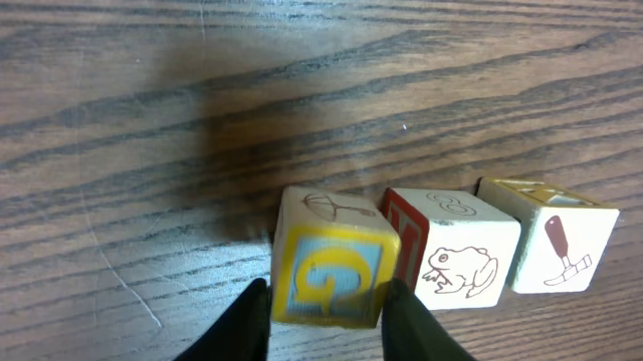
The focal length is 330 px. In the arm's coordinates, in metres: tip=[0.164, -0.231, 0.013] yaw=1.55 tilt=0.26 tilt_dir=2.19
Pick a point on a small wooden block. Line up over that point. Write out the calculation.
Small wooden block: at (458, 234)
Spot straight below the gripper: (319, 296)
Gap right in the picture ≈ 0.038 m
Gap up in the picture ≈ 0.020 m
Picture right, in the arm's axes = (cos(yaw), sin(yaw)) = (cos(1.55), sin(1.55)) = (0.021, 1.000)
Picture up, in the arm's axes = (-sin(yaw), cos(yaw)) = (-1.000, 0.021)
Move = gap right · picture right + gap up · picture up = 0.038 · (0.021, 1.000) + 0.020 · (-1.000, 0.021) = (-0.019, 0.038) m
New position = tip + move = (0.164, -0.231) + (-0.019, 0.038) = (0.145, -0.193) m
Distance to move = √((-0.019)² + 0.038²) = 0.042 m
Lined up before moving (within 0.02 m)? 0.042 ≥ 0.02, so no
